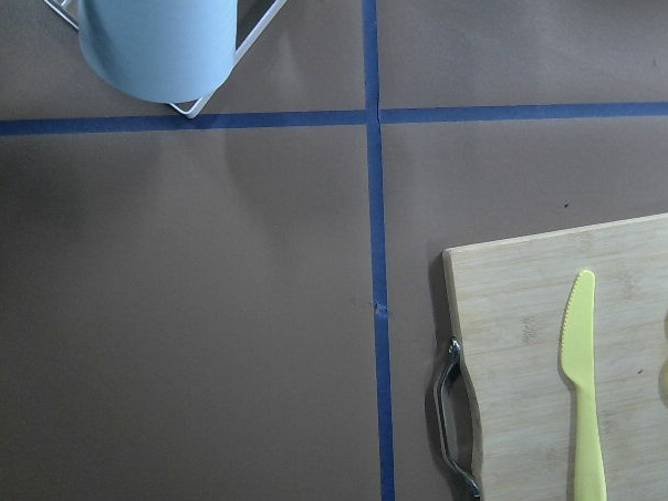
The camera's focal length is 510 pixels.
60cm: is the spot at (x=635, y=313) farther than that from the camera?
no

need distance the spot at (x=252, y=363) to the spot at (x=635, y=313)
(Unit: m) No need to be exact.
0.27m

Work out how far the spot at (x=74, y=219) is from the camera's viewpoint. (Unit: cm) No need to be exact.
34cm

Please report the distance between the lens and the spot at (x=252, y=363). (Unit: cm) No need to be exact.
36cm

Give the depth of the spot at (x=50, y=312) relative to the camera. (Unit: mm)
345mm

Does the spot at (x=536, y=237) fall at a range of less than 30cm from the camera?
no

